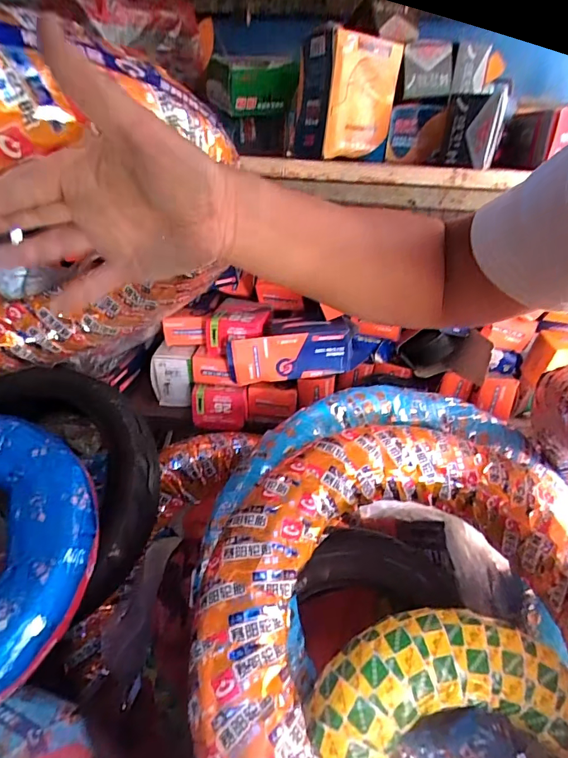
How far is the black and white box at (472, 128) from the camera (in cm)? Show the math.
Opposite edges: (496, 88), (478, 169)
True size ≈ 8.8 cm
Apparent size = sqrt((496 - 478)^2 + (169 - 88)^2) = 83 px
Focal length ≈ 430 px
Distance from the camera = focal length * true size / apparent size = 430 * 8.8 / 83 = 45.6 cm
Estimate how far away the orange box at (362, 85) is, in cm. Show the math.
Opposite edges: (367, 34), (354, 159)
True size ≈ 14.3 cm
Apparent size = sqrt((367 - 354)^2 + (159 - 34)^2) = 126 px
Distance from the camera = focal length * true size / apparent size = 430 * 14.3 / 126 = 48.8 cm
